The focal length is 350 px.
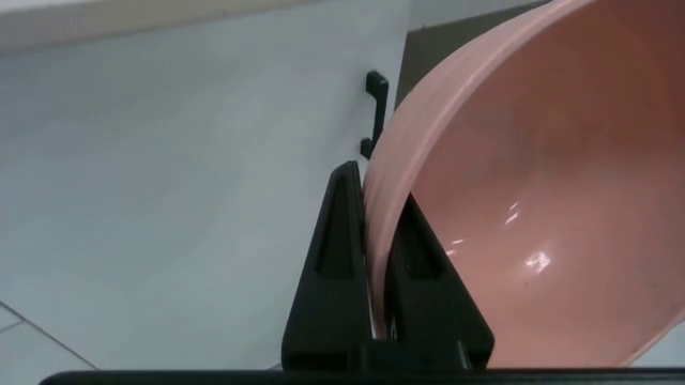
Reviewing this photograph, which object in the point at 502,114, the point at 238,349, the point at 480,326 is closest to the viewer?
the point at 480,326

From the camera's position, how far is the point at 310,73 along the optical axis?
0.320 m

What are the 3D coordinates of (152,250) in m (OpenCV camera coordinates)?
(-0.183, 0.052, 0.346)

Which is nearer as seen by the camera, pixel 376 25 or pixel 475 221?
pixel 475 221

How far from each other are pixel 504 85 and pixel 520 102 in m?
0.013

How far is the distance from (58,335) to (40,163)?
0.202 m

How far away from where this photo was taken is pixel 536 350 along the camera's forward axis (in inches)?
5.70

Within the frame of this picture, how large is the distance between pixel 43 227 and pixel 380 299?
0.304m

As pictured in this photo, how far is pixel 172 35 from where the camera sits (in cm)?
23.6

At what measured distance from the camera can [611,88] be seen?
126 millimetres

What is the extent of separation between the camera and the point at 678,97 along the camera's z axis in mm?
120

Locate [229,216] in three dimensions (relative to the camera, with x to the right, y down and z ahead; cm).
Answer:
(-11.6, 2.0, 37.5)

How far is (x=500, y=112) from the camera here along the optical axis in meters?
0.136

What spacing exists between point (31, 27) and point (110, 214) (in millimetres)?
152

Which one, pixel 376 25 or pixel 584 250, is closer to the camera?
pixel 584 250

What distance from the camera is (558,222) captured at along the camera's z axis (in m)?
0.156

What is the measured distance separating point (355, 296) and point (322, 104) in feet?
0.985

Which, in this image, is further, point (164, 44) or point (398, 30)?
point (398, 30)

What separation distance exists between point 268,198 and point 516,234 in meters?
0.281

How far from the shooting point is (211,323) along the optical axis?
1.569 feet

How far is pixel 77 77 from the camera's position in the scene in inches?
8.76

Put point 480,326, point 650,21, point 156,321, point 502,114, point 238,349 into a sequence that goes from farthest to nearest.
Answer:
point 238,349 > point 156,321 > point 502,114 > point 650,21 > point 480,326

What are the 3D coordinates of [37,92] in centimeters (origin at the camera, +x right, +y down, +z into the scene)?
(-18.5, -6.5, 21.6)
